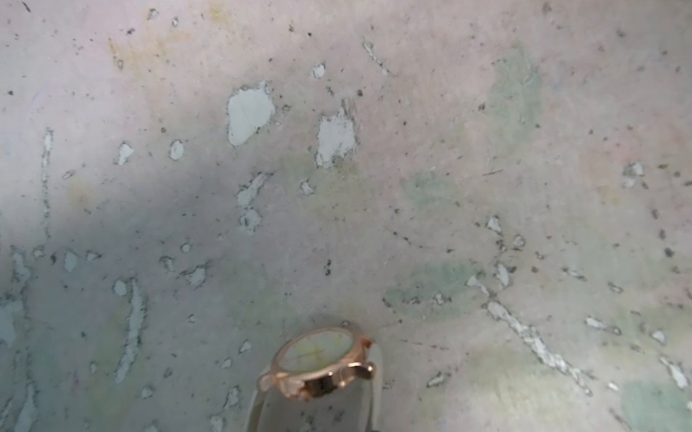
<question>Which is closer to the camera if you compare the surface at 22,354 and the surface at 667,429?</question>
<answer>The nearer one is the surface at 667,429.</answer>
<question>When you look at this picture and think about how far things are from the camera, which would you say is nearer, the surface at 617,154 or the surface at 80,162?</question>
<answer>The surface at 617,154 sits closer.</answer>
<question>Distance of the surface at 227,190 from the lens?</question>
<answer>12.0 centimeters.</answer>
